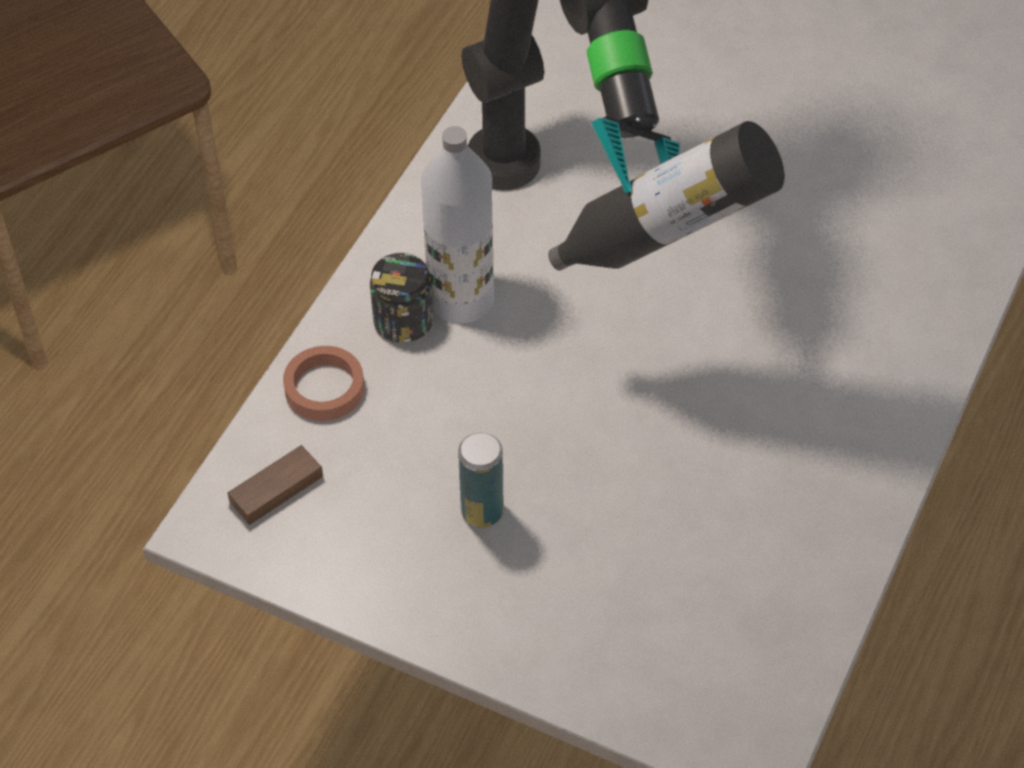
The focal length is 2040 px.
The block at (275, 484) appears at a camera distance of 2.50 m.
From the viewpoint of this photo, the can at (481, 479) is 2.40 m away.
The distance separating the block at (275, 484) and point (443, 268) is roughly 0.35 m.
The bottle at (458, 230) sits 2.53 m from the camera.
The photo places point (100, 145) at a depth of 3.25 m.
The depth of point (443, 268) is 2.59 m.
